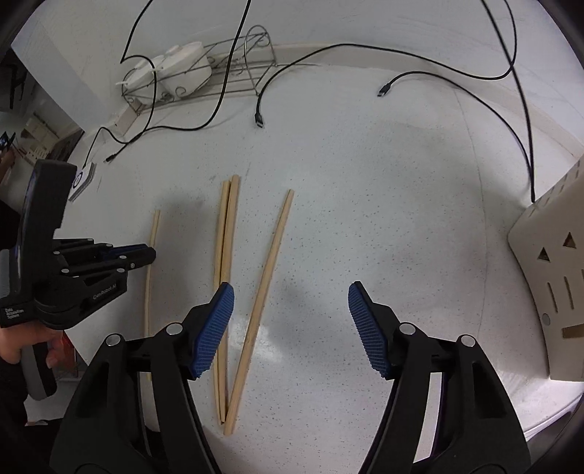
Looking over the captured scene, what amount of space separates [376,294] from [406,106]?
23.3cm

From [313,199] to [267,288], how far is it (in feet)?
0.291

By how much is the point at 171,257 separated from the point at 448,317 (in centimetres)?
26.7

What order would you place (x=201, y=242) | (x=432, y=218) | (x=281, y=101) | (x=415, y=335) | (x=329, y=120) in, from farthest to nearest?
1. (x=281, y=101)
2. (x=329, y=120)
3. (x=201, y=242)
4. (x=432, y=218)
5. (x=415, y=335)

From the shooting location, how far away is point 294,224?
197 millimetres

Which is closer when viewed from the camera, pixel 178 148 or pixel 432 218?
pixel 432 218

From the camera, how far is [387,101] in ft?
0.767

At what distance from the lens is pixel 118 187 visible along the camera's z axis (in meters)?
0.281

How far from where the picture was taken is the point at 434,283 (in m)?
0.153

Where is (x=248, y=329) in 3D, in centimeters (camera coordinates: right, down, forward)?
(-3.4, 8.1, 16.8)

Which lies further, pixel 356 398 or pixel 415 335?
pixel 356 398

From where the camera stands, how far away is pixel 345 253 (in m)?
0.179

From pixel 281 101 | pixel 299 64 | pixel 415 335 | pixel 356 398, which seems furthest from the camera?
pixel 299 64

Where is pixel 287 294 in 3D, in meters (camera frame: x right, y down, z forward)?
(-0.002, 0.052, 0.176)

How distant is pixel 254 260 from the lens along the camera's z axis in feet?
0.631

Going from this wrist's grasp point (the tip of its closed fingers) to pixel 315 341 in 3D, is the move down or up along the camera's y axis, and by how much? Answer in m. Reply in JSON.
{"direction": "down", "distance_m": 0.050}

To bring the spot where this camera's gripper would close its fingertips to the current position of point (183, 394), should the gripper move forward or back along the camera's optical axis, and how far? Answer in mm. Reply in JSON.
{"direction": "back", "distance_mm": 84}

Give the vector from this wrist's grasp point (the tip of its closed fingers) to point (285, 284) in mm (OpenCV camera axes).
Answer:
(-5, 8, 50)

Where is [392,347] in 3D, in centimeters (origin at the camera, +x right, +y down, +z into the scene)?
(3.7, 4.3, 6.8)

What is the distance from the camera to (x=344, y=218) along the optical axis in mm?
190

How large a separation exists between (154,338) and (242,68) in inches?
16.59

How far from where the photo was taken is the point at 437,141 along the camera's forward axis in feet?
0.656

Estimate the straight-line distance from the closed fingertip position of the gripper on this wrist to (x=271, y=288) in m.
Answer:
0.055

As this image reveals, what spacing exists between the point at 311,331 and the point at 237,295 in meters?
0.069

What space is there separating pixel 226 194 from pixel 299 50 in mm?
269

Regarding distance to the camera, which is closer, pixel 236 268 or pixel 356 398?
pixel 356 398

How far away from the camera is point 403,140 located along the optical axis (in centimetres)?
20.8
